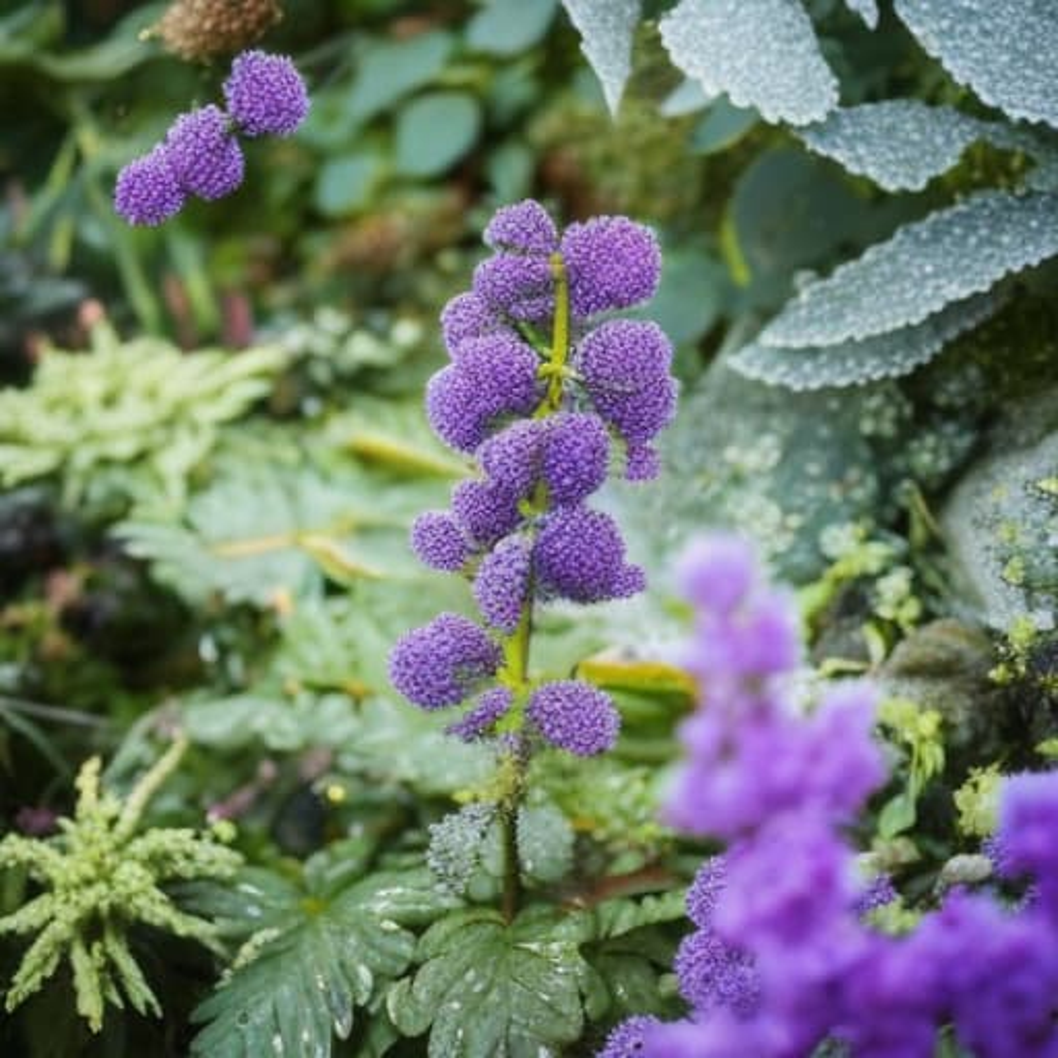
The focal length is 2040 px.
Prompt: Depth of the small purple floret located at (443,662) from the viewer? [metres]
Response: 0.434 metres

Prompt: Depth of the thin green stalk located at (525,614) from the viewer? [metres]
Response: 0.444 metres

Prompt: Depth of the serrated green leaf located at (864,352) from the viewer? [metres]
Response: 0.559 metres

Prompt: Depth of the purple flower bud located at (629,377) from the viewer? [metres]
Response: 0.424 metres

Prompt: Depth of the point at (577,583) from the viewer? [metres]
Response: 0.425 metres

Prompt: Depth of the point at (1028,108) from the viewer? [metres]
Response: 0.513 metres

